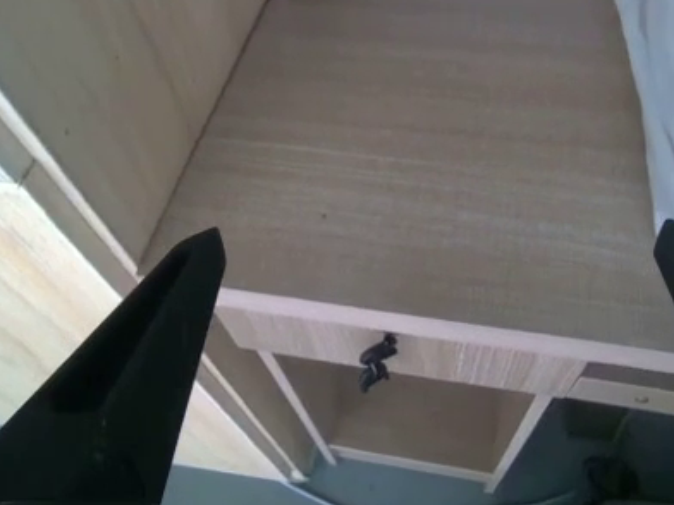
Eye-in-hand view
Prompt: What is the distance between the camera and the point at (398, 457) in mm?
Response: The camera is 869 millimeters from the point at (398, 457).

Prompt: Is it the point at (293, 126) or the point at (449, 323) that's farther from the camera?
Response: That's the point at (293, 126).

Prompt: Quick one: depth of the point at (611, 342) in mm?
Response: About 326 millimeters from the camera.

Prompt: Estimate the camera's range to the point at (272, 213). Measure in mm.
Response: Close to 405 millimeters.

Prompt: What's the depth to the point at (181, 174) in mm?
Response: Estimated at 433 millimeters.

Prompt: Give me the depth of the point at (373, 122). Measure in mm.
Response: The point at (373, 122) sits about 447 millimeters away.

